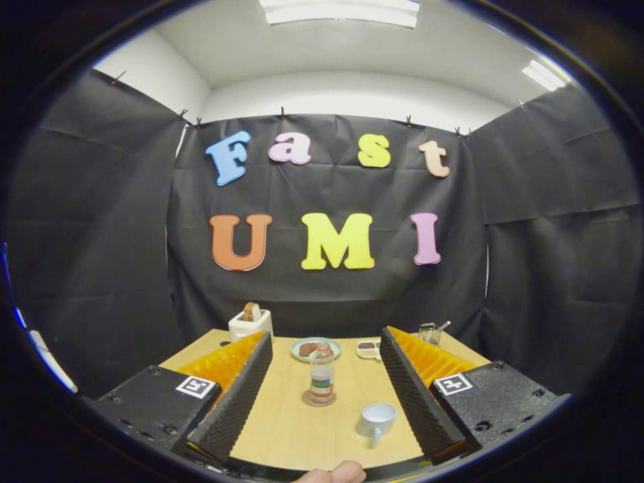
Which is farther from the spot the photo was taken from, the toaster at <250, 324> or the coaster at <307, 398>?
the toaster

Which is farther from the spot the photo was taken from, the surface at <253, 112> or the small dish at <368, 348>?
the surface at <253, 112>

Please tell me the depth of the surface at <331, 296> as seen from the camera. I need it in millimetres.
978 mm

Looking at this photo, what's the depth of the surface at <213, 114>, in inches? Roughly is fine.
47 in

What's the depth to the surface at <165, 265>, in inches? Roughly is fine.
36 in

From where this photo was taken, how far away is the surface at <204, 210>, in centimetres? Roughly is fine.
101 cm

